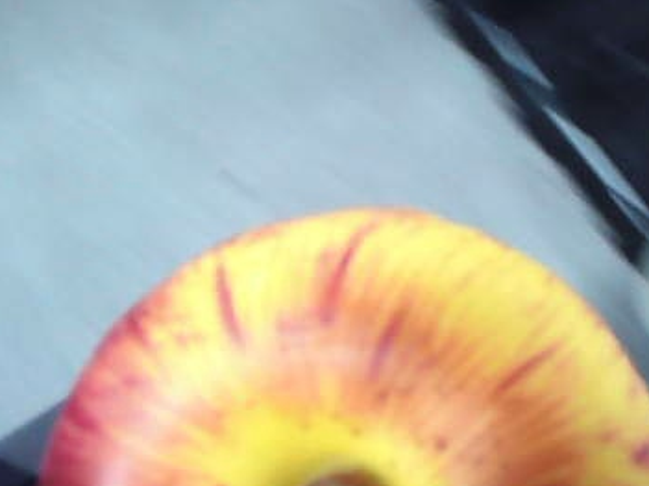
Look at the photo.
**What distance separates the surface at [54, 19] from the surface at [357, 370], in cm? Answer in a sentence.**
The segment joining the surface at [54, 19] and the surface at [357, 370] has a length of 29.9 cm.

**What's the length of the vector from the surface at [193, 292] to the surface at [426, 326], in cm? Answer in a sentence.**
Between the surface at [193, 292] and the surface at [426, 326], the distance is 2.6 cm.

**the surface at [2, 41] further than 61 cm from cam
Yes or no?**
No.

